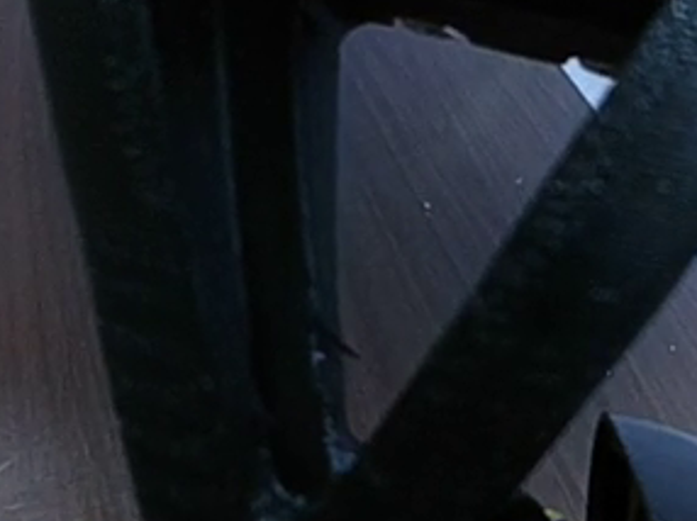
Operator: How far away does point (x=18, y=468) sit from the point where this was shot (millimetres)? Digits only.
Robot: 257
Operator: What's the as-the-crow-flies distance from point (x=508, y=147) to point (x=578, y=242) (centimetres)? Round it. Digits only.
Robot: 57
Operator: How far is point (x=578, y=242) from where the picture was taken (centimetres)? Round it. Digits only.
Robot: 4
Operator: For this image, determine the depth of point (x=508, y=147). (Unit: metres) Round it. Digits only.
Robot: 0.60
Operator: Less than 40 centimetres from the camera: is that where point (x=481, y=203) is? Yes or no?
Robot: no
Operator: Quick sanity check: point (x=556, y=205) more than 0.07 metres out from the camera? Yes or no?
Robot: no
